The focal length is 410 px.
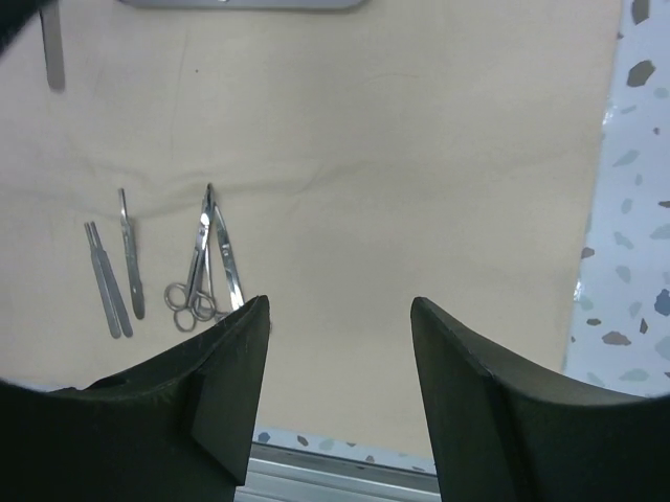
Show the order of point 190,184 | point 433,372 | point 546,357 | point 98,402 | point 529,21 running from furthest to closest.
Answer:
point 190,184
point 546,357
point 529,21
point 433,372
point 98,402

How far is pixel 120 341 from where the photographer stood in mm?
439

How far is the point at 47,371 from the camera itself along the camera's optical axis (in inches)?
18.68

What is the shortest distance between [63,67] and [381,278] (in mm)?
353

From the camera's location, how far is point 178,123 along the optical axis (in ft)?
1.20

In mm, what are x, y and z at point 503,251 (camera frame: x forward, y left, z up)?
(332, -129, 5)

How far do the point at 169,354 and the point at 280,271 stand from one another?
0.29m

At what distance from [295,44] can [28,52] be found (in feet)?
0.86

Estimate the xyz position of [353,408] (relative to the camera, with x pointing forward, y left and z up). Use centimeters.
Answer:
(39.5, -1.0, -14.5)

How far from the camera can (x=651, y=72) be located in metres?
0.28

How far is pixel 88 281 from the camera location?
431 mm

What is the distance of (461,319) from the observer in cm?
35.3

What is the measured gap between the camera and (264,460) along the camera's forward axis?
434 millimetres

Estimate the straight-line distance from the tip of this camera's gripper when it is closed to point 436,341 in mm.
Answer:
47

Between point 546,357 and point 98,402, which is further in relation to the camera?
point 546,357

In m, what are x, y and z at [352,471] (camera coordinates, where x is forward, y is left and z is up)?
(0.415, -0.009, -0.217)

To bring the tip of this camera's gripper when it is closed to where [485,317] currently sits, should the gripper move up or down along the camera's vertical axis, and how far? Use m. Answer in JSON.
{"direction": "down", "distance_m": 0.033}

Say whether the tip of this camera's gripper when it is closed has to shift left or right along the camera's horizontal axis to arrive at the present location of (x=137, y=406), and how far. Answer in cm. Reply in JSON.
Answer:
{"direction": "left", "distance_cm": 2.6}

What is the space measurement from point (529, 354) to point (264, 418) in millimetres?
264

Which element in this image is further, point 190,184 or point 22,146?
point 22,146

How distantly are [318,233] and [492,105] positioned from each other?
172 millimetres

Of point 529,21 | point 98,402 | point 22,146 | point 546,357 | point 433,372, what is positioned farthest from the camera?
point 22,146

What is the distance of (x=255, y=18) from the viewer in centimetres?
33.2

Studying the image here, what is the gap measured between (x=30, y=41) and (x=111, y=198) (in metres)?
0.16

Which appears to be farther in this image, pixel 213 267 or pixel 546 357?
pixel 213 267

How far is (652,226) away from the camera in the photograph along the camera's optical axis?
0.31m

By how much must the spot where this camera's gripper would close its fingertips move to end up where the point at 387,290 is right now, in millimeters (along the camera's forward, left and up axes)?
(211, -40, -11)
